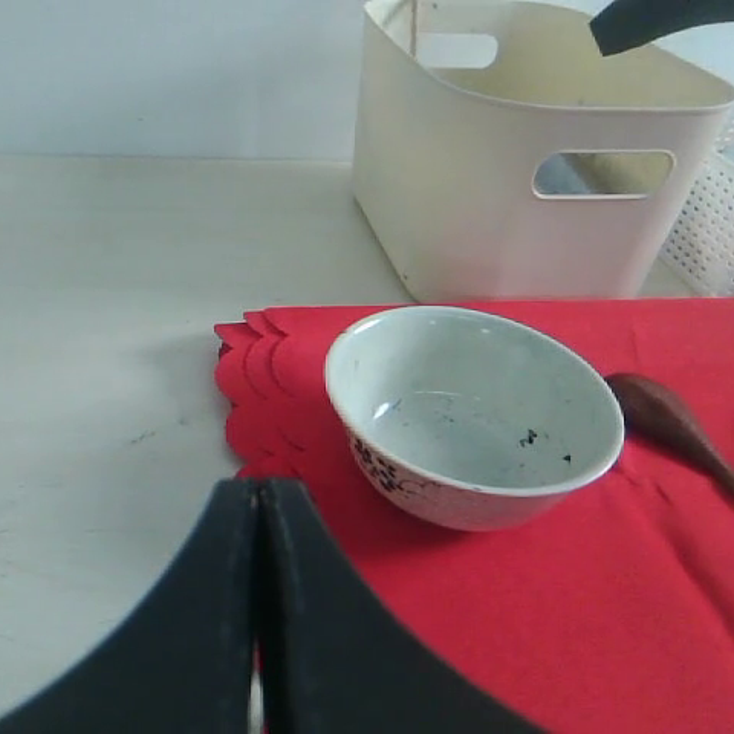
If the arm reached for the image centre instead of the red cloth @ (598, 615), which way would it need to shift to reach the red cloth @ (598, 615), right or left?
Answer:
right
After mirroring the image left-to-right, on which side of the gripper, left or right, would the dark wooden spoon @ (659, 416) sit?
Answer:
left
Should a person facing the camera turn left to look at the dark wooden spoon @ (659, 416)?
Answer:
yes
